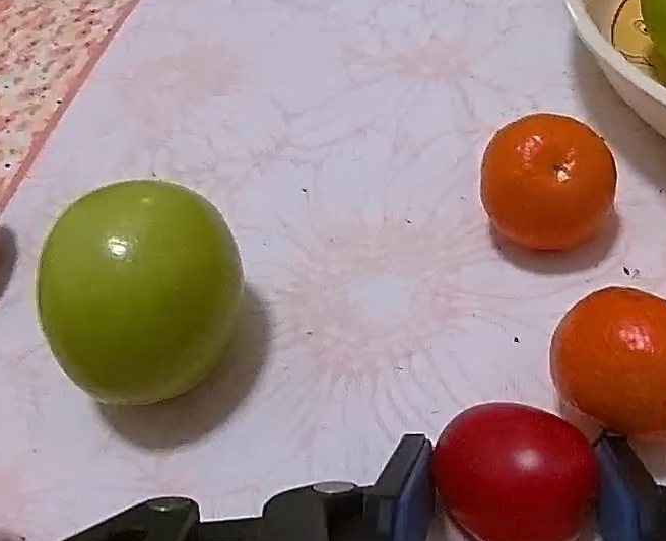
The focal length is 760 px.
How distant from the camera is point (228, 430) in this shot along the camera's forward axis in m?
0.189

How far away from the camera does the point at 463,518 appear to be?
133 mm

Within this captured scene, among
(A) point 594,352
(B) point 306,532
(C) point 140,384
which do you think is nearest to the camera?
(B) point 306,532

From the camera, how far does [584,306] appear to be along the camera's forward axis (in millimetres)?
155

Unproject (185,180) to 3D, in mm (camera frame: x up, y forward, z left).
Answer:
(31, 258, 52)

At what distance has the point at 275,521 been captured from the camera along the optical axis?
9.2 centimetres

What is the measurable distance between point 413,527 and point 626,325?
6.3 centimetres

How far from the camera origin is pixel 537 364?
182 millimetres

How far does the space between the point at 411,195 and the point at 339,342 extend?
0.184ft

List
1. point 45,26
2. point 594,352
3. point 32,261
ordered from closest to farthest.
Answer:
point 594,352
point 32,261
point 45,26

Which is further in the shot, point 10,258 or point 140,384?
point 10,258

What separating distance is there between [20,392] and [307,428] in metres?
0.092

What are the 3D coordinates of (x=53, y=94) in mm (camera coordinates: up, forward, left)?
(77, 318, 128)

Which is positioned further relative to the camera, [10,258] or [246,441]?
[10,258]

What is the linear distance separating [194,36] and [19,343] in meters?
0.162

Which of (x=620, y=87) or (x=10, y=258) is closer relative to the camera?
(x=620, y=87)

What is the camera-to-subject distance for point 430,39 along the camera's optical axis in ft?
0.930

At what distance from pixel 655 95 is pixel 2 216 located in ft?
0.751

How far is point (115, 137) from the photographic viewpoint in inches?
11.18

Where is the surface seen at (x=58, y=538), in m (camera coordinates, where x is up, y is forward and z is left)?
(-0.067, 0.178, 0.073)

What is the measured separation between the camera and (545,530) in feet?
0.404

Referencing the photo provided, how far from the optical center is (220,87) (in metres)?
0.291

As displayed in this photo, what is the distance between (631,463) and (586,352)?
36mm
